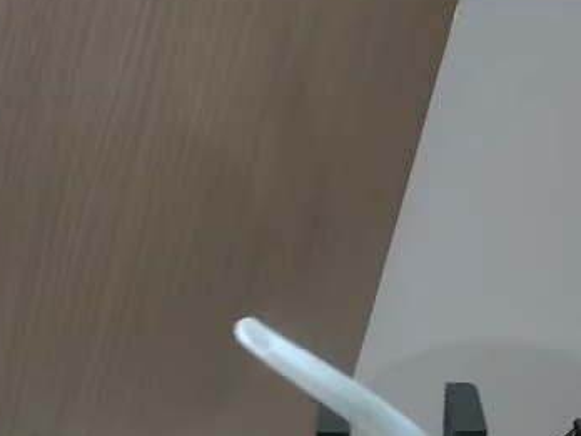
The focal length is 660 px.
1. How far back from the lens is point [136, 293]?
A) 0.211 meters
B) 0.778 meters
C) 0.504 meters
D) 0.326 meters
C
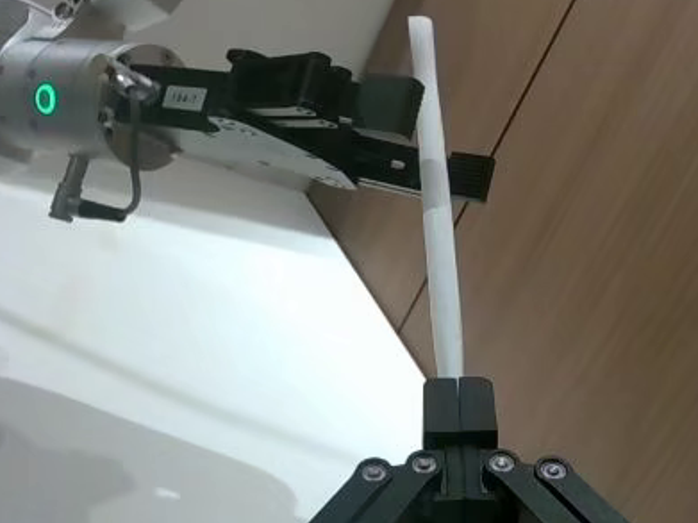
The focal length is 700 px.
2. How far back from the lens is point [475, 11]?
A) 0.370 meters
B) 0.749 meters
B
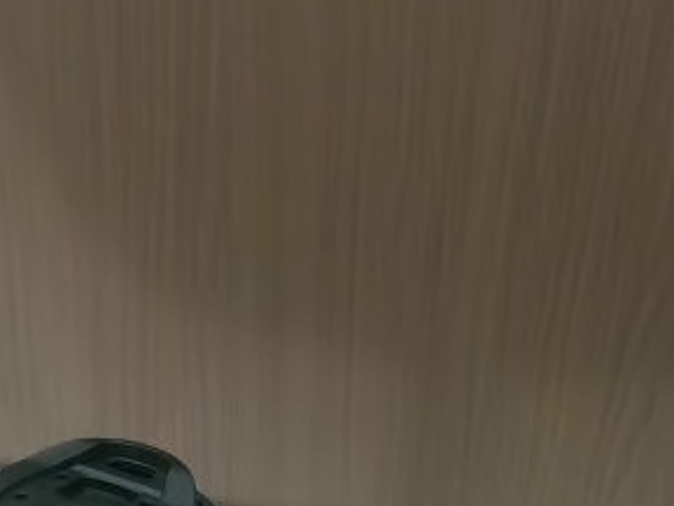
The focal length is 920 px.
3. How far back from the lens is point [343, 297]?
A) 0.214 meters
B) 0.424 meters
B
